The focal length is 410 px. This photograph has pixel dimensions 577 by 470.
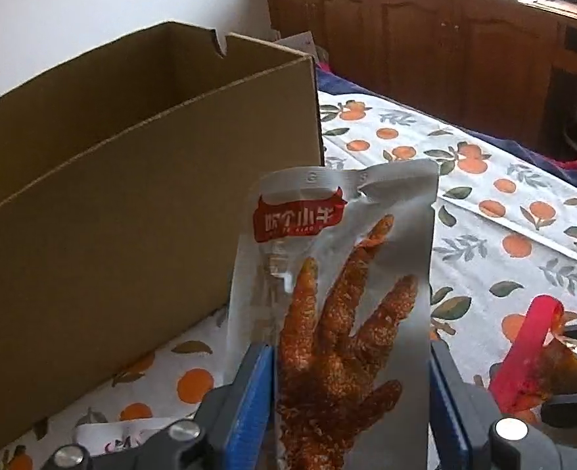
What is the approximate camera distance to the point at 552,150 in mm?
1222

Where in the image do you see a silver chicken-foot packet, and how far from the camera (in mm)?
(336, 372), 109 mm

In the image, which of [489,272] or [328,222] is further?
[489,272]

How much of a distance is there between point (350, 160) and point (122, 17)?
1.779 m

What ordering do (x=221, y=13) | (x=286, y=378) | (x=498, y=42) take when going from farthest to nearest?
(x=221, y=13)
(x=498, y=42)
(x=286, y=378)

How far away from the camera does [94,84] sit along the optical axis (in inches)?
12.47

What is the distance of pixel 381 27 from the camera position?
1.461 meters

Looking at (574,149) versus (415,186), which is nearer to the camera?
(415,186)

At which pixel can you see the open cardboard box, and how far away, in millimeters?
(89, 234), 155 millimeters

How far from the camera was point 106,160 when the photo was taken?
5.67 inches

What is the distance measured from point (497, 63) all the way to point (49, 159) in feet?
4.314

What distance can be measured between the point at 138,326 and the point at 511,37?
132.7cm

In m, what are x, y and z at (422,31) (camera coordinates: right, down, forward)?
(0.474, -0.770, 1.313)

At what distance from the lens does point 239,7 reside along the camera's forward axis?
1.893 m

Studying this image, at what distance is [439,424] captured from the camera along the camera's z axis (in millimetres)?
86

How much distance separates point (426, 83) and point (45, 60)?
165.5cm

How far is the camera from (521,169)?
29.4cm

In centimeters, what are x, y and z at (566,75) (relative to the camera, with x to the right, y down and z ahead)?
(91.7, -56.2, 105.2)

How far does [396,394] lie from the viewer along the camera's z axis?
0.334 feet
